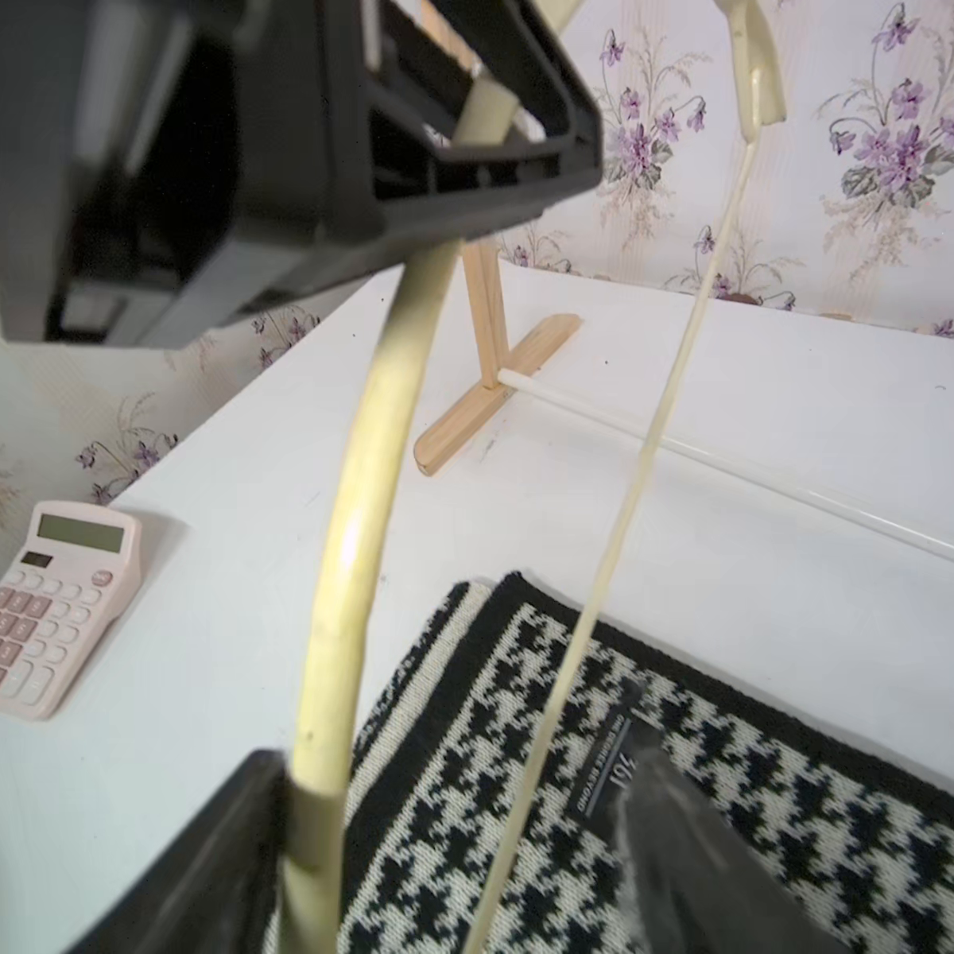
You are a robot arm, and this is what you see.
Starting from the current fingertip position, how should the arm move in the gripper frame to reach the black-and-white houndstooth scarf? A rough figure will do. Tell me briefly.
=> 0.19 meters right, 0.15 meters down and 0.07 meters forward, relative to the hand.
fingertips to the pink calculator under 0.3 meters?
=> no
